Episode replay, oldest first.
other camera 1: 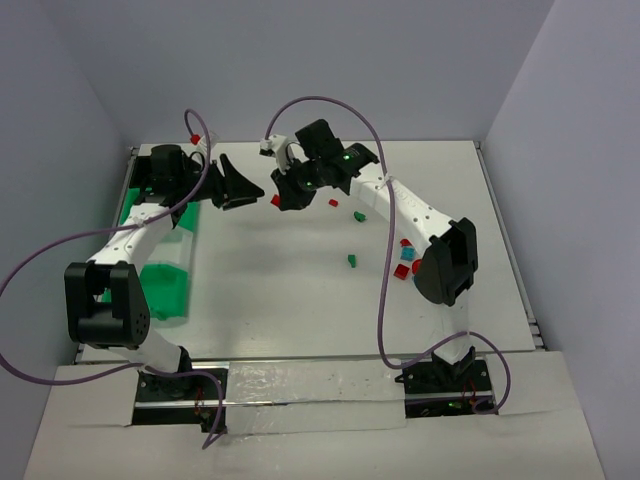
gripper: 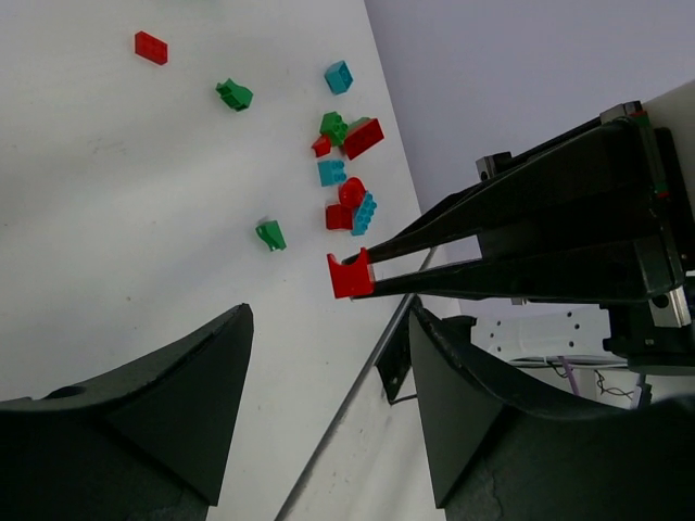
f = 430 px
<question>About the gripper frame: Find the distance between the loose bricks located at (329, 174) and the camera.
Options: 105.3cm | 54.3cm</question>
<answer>54.3cm</answer>
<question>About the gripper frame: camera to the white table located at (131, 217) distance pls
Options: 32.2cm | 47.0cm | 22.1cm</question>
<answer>32.2cm</answer>
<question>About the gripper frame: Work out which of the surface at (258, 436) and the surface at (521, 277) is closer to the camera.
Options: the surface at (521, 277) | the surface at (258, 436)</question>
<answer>the surface at (521, 277)</answer>
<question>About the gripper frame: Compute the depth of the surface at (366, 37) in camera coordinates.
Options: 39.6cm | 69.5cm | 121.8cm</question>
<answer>69.5cm</answer>
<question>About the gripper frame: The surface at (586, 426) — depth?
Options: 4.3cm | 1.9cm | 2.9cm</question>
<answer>4.3cm</answer>
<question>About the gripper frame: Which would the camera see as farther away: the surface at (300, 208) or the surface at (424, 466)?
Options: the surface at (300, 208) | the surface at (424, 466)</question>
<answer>the surface at (424, 466)</answer>
